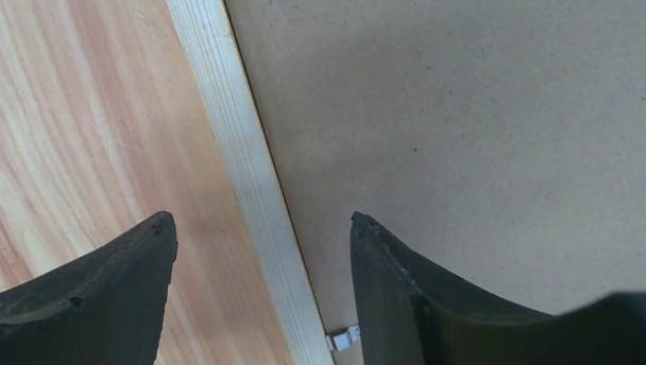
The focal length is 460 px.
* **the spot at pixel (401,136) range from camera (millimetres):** 165
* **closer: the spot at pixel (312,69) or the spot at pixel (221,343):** spot at pixel (312,69)
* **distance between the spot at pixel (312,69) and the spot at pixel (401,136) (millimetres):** 40
